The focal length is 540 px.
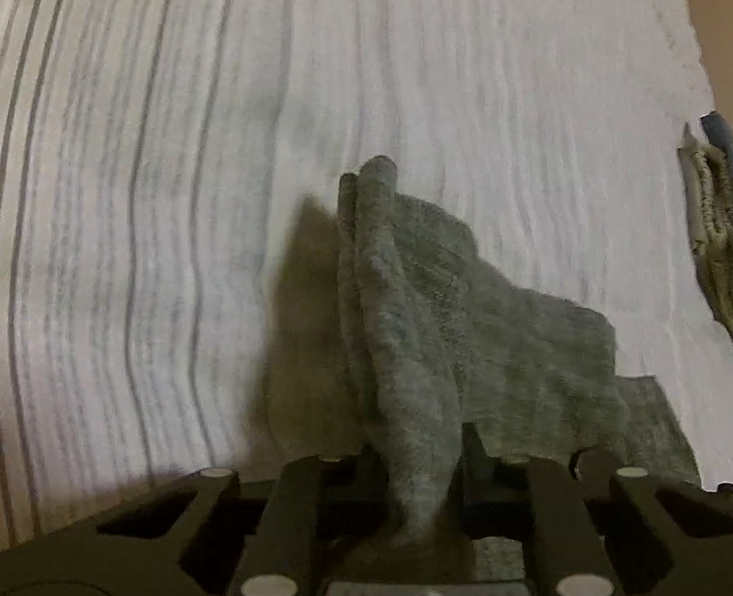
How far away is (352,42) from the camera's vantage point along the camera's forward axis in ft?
0.60

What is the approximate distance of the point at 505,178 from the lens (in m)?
0.23

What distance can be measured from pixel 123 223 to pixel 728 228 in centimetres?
61.5

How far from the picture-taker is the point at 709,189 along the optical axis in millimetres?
540

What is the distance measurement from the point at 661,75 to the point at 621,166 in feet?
1.03

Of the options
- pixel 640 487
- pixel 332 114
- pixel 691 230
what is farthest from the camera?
pixel 691 230

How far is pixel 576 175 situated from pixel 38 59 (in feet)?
0.90

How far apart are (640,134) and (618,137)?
7.8 centimetres

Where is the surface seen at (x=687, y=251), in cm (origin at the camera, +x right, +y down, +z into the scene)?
(33.8, -5.0, 48.6)

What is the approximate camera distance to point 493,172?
22.9 cm

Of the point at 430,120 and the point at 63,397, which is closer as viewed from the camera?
the point at 63,397

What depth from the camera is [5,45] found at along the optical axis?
9.7 centimetres

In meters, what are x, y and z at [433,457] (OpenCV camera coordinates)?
(0.014, 0.034, 0.108)

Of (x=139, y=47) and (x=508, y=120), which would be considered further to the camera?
(x=508, y=120)

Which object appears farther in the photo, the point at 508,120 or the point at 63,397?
the point at 508,120

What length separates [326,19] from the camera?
0.17 meters

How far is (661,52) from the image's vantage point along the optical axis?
1.855ft

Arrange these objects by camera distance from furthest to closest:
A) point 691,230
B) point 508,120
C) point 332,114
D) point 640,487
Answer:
1. point 691,230
2. point 508,120
3. point 332,114
4. point 640,487

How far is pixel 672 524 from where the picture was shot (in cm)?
6.5

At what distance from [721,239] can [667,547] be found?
58.0 cm

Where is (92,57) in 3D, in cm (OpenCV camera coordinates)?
(-7.4, -6.3, 11.7)

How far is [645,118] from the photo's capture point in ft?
1.44

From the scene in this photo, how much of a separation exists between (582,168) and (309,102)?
0.19 meters
